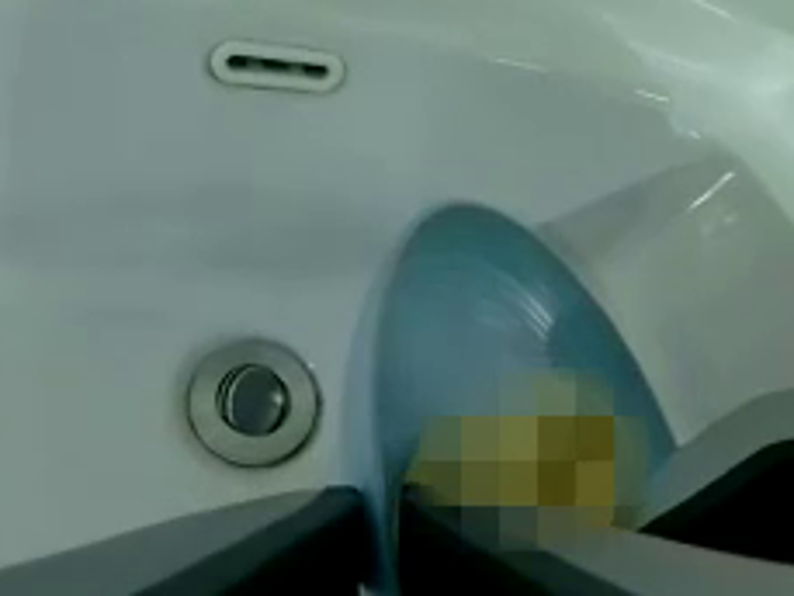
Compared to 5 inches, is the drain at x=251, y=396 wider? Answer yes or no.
No.
